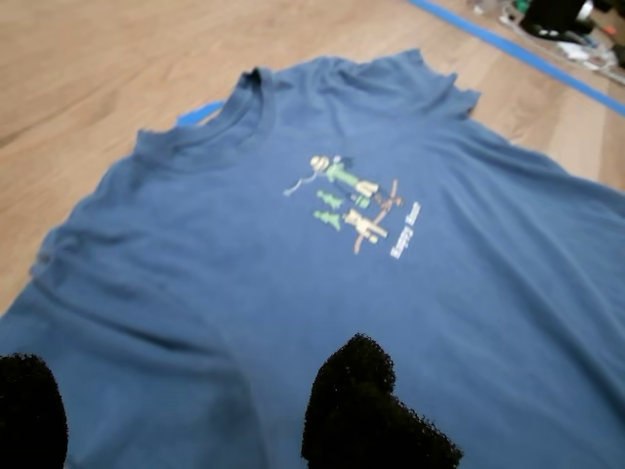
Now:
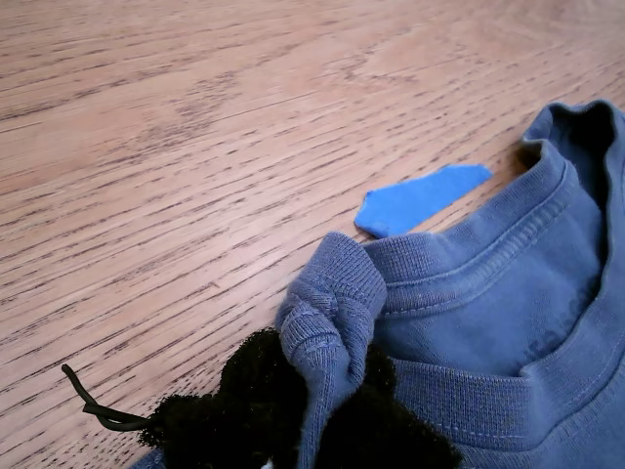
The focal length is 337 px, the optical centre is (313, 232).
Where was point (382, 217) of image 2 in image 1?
[184, 124]
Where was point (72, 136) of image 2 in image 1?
[67, 122]
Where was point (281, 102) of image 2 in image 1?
[138, 95]
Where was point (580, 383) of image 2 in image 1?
[248, 150]
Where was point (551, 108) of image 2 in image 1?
[242, 74]
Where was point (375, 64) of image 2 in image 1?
[176, 72]
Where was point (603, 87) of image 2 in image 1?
[287, 57]
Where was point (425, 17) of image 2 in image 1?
[197, 45]
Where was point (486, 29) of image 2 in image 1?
[229, 43]
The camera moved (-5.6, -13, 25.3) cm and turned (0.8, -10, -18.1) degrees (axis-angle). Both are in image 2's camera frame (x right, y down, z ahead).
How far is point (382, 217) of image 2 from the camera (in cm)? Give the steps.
Same point in image 1: (184, 124)
Lens distortion: small
Corrected for the turn = (184, 124) rotated by (-0.8, 10, 18.1) degrees = (284, 109)
Disparity in y = 109 - 217 = -108 px
Pixels from centre = 109 - 232 = -123 px
Depth = (focal length × move down - pixels from centre × move ahead) / disparity = (337 × (-13) - (-123) × 25.3) / (-108) = (-4381 - (-3111.9)) / (-108) = -1269.1 / (-108) = 11.8 cm
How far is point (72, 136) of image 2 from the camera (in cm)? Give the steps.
Same point in image 1: (67, 122)
Lens distortion: small
Corrected for the turn = (67, 122) rotated by (-0.8, 10, 18.1) degrees = (187, 82)
Disparity in x = 187 - 72 = 115 px
Pixels from centre = 187 - 313 = -126 px
Depth = (focal length × move right - pixels from centre × move ahead) / disparity = (337 × (-5.6) - (-126) × 25.3) / 115 = (-1887.2 - (-3187.8)) / 115 = 1300.6 / 115 = 11.3 cm
